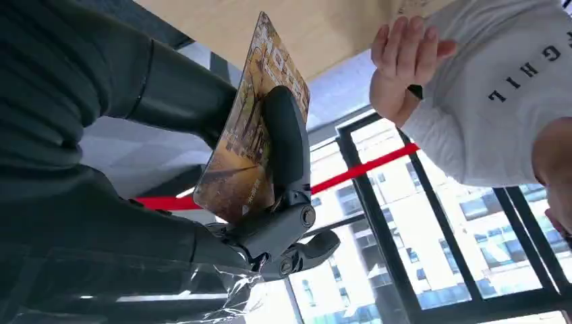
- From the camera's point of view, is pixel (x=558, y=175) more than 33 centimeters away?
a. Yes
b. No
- a. Yes
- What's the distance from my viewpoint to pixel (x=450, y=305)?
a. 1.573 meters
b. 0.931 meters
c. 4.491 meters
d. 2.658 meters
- d. 2.658 meters
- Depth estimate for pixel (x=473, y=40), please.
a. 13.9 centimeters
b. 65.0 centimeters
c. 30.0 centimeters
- b. 65.0 centimeters
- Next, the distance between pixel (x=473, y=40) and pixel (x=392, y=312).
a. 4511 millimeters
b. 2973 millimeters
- b. 2973 millimeters
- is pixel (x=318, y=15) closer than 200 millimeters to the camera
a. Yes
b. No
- b. No
